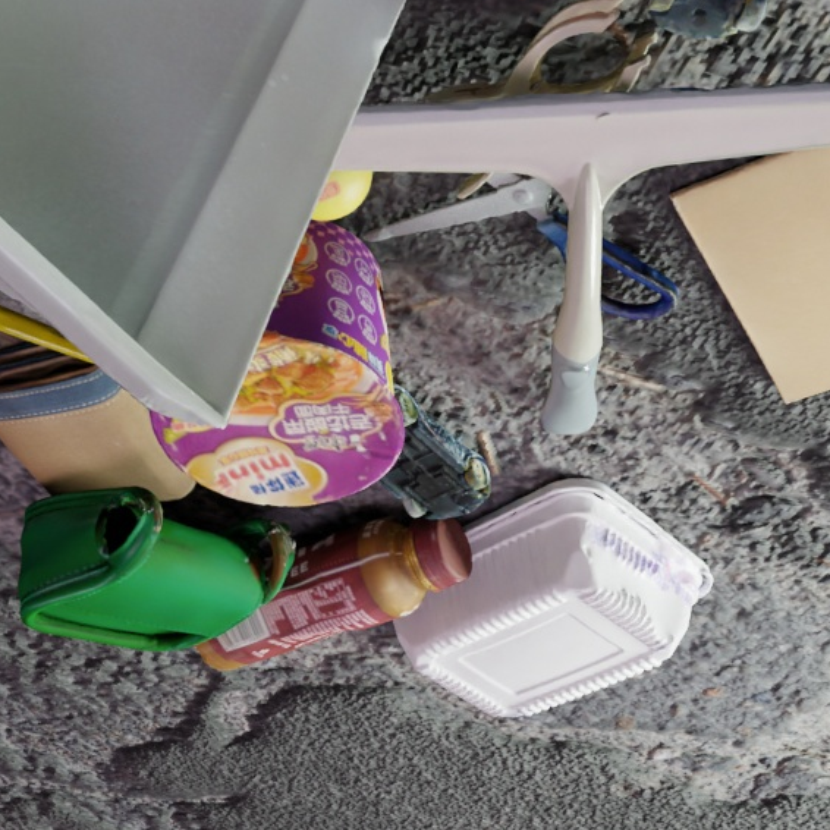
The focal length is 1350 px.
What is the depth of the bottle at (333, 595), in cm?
78.4
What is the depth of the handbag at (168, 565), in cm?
74.2
